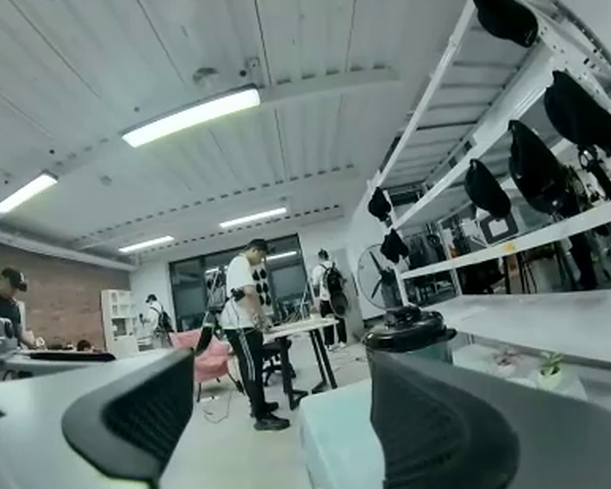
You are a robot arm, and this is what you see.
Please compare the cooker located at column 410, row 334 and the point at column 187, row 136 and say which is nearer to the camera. cooker located at column 410, row 334
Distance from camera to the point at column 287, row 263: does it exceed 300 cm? yes
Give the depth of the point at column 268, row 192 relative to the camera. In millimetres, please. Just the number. 3918
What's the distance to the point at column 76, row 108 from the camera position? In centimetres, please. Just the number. 139.4
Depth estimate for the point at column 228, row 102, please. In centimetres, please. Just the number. 158.1
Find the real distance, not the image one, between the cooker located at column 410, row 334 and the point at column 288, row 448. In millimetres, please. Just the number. 1521
